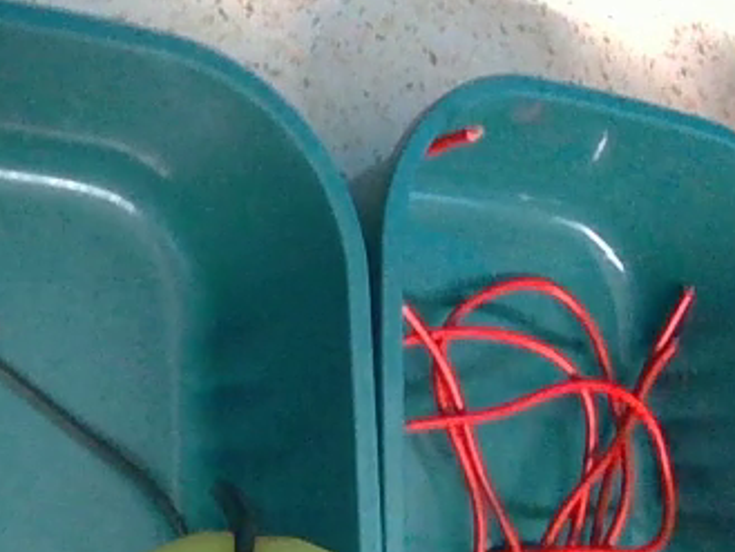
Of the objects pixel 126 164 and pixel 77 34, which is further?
pixel 126 164

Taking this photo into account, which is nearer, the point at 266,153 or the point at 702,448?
the point at 266,153

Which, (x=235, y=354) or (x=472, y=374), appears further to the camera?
(x=472, y=374)

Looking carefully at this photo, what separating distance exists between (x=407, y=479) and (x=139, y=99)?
140 millimetres

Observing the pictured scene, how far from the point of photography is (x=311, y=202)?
0.629 ft

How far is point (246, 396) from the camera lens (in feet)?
0.706

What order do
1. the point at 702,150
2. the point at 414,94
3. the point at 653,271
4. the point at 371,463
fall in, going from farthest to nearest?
the point at 653,271, the point at 414,94, the point at 702,150, the point at 371,463

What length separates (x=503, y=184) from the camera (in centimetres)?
28.2

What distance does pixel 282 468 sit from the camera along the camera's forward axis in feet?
0.662

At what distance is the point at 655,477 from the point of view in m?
0.312

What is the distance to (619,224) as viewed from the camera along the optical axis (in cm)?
31.0

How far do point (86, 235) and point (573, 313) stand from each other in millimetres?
172

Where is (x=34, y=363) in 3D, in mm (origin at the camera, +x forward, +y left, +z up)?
(205, 82, -22)

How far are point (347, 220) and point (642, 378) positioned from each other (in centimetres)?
16.2

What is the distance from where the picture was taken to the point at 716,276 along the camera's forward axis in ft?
1.001

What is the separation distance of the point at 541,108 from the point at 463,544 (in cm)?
13.1

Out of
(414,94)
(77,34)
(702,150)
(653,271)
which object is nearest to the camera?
(77,34)

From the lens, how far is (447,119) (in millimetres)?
209

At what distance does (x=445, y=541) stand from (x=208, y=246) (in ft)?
0.384

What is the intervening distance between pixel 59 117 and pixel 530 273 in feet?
0.561

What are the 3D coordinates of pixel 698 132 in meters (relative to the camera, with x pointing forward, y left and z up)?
(0.264, -0.093, 0.041)

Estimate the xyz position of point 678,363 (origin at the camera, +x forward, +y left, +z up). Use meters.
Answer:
(0.315, -0.104, -0.030)

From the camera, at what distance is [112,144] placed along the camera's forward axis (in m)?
0.202
